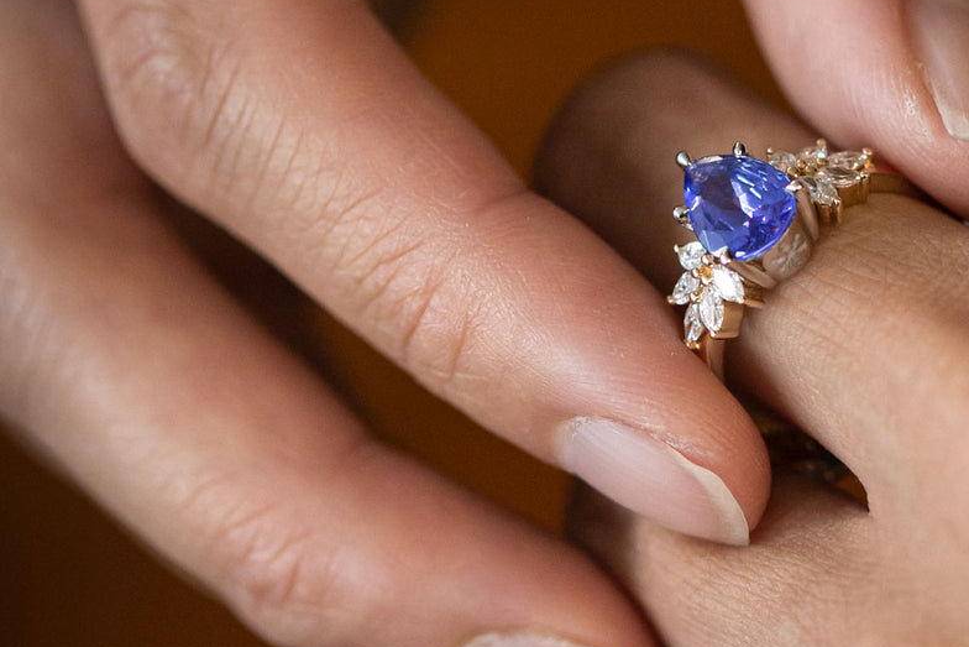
Q: What depth does the camera see the blue gemstone seen at (x=737, y=204) at?
A: about 161 millimetres
Q: What depth does the camera see the ring seen at (x=758, y=229) at?
A: about 161 millimetres
Q: What depth does the camera see the point at (x=643, y=351) at?
A: about 160 millimetres
Q: What depth does the camera see the point at (x=253, y=59) at?
A: about 173 millimetres
Q: What depth does the camera see the point at (x=305, y=244) at?
A: about 173 millimetres
